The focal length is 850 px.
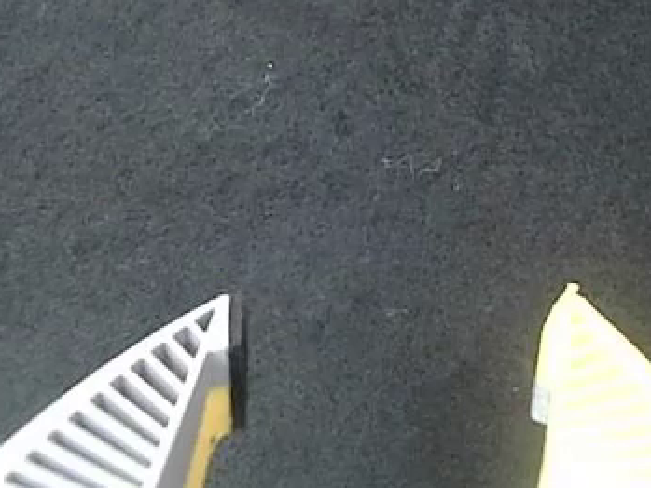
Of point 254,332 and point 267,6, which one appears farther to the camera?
point 267,6

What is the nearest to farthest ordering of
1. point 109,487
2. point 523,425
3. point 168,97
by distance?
point 109,487 < point 523,425 < point 168,97

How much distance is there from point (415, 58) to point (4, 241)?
109mm

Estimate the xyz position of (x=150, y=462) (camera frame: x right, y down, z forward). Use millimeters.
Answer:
(-20, 24, 95)

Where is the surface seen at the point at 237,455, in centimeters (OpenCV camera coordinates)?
(-1.8, 4.4, 18.0)

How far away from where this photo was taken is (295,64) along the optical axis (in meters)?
0.212

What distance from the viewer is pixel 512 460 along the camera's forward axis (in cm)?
18.1

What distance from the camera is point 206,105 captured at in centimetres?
20.7

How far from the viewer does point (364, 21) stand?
0.711 feet

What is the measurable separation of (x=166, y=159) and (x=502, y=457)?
10.1 centimetres

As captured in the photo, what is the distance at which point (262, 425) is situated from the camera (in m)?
0.182

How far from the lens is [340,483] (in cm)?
17.9

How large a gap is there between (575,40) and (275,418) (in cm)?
12.1

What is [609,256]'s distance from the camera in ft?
0.646

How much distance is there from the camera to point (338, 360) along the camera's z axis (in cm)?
18.7

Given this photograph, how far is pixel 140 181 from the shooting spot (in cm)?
20.0

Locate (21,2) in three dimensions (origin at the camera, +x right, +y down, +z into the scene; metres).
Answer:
(-0.080, -0.064, 0.217)

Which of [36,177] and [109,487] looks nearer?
[109,487]

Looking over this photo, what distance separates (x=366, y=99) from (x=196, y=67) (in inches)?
1.72

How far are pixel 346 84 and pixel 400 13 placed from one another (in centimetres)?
2.6

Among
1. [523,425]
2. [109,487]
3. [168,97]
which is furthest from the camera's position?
[168,97]

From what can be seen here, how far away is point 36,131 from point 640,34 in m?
0.154

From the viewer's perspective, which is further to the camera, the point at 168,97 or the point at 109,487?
the point at 168,97
